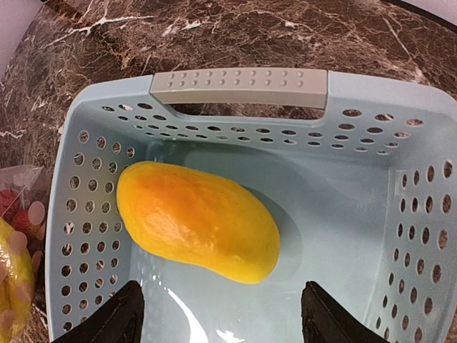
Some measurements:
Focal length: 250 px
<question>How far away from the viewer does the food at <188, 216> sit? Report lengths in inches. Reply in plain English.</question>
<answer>The image puts the food at <188, 216> at a depth of 5.1 inches.</answer>
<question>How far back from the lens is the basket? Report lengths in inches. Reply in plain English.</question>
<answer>Seen from the camera, the basket lies at a depth of 5.8 inches.</answer>
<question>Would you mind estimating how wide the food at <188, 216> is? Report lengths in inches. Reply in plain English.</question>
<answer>To fit around the food at <188, 216>, the fingers should spread 2.1 inches.</answer>
